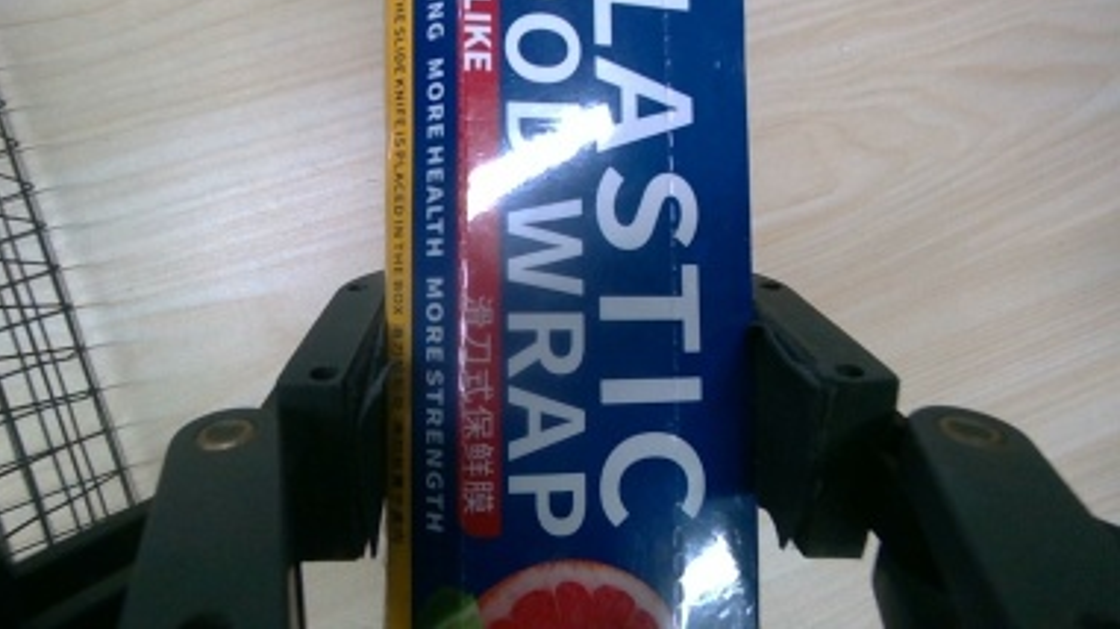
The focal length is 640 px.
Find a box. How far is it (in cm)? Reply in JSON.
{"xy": [571, 509], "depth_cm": 7.6}
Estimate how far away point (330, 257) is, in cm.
20.7
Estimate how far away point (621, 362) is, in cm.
8.0
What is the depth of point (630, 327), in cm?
8.1
